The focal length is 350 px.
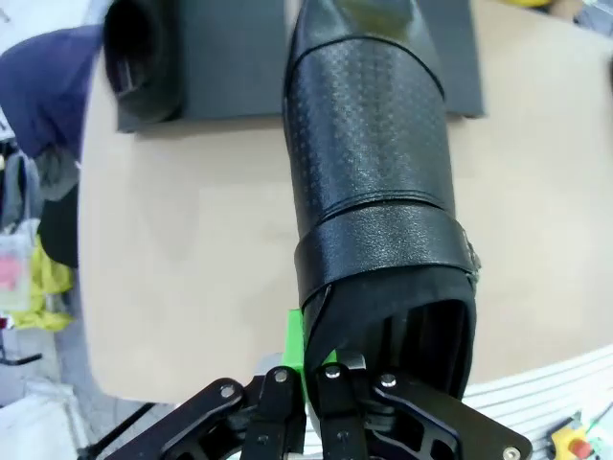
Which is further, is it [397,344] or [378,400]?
[397,344]

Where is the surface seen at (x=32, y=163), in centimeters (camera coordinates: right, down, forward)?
(-122.5, -31.9, 117.2)

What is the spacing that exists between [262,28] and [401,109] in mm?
305

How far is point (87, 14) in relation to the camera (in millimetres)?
1355

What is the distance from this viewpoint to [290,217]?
16.33 inches

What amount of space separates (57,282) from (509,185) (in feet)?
5.183

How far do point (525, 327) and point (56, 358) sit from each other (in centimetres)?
179.2

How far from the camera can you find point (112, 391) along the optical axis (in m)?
0.397

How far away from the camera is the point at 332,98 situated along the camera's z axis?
4.59 inches

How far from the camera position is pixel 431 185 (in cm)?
11.2

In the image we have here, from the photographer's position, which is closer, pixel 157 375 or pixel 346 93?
pixel 346 93

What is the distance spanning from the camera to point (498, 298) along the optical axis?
0.412 m

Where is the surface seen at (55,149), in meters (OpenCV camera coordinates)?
(-0.778, -0.265, 0.846)

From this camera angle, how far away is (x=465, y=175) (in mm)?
420

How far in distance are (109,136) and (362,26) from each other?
42.7 centimetres

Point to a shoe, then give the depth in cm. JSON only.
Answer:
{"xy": [369, 192], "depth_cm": 10.7}

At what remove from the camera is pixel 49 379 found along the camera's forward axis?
4.158 ft

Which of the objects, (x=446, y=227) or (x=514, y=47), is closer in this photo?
(x=446, y=227)

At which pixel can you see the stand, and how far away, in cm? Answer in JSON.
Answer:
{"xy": [231, 67], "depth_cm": 34.7}
